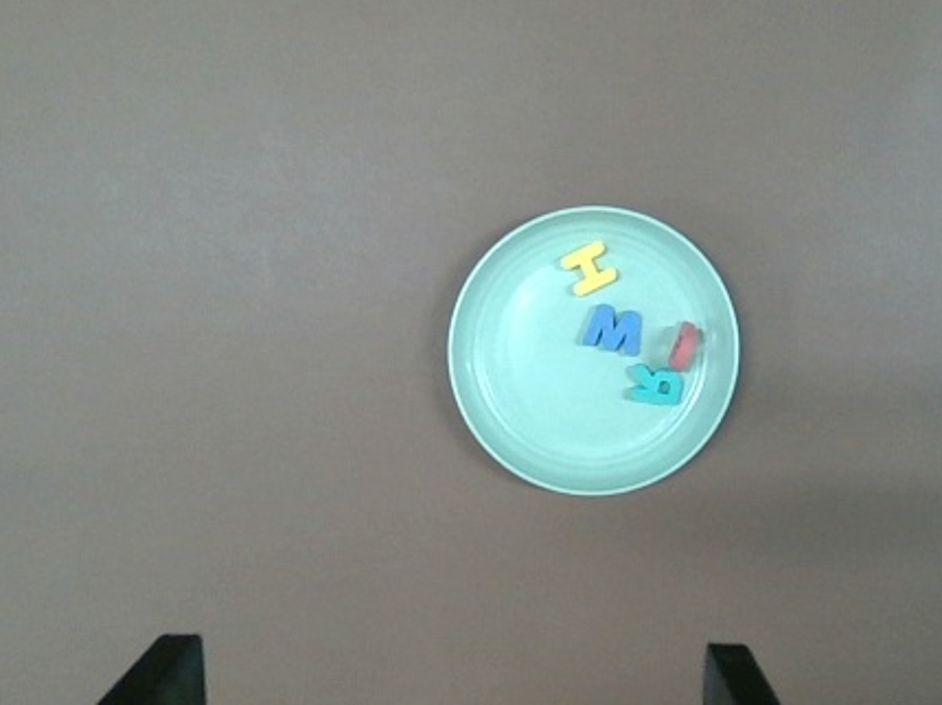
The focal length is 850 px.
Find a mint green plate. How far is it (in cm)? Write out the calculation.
Position in the image: (548, 408)
Endpoints: (491, 454), (696, 249)
Size in pixels = sqrt((696 - 491)^2 + (454 - 249)^2) = 290 px
Physical size: about 20.0 cm
Distance from the camera = focal length * physical size / size in pixels = 850 * 20.0 / 290 = 58.6 cm
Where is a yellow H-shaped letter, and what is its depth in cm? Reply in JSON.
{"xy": [596, 276], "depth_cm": 60.1}
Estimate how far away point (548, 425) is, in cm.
61.2
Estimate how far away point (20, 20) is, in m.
0.604
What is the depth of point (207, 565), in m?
0.632
